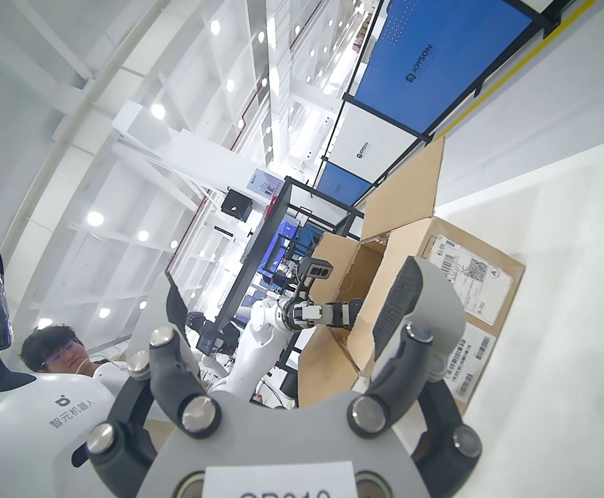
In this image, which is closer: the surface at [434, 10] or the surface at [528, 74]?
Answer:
The surface at [528, 74].
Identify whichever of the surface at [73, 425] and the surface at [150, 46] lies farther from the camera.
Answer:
The surface at [150, 46].
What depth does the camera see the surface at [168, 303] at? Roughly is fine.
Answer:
0.1 m.
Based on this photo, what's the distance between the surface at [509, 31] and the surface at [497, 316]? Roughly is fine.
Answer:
2.5 m.
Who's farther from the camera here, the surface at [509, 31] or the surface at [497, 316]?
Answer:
The surface at [509, 31].
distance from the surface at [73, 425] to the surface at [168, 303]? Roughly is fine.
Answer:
0.4 m.
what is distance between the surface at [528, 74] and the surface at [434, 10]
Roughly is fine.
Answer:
0.9 m.
